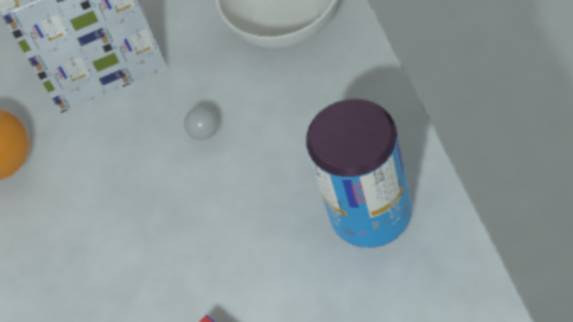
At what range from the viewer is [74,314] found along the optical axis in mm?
1009

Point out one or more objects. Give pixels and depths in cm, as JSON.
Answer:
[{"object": "box", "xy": [75, 14], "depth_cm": 101.8}, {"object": "ball", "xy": [201, 123], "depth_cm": 104.8}]

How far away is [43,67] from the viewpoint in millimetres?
1056

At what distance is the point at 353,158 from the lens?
2.936 feet

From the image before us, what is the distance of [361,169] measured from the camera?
891 millimetres

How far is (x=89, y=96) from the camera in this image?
1.110m
